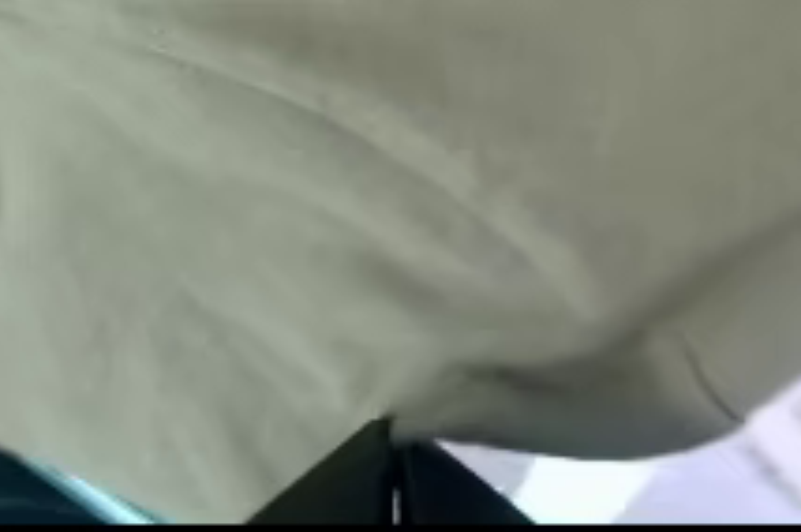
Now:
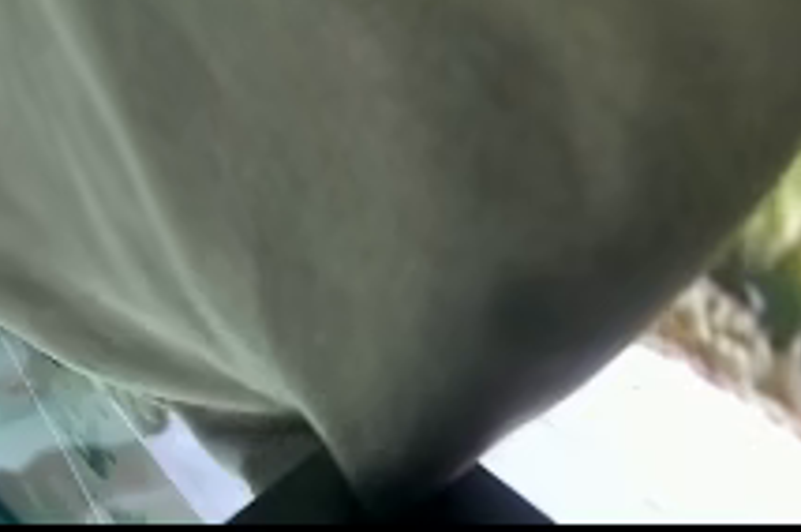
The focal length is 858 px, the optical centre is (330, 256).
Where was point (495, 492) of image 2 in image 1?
on the gripper
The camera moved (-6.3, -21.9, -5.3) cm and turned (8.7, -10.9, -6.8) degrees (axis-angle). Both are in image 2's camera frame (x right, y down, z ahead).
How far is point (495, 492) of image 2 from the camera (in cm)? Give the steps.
In image 1: it moves with the camera, so can't triangulate
Depth by eye ≈ 12.3 cm
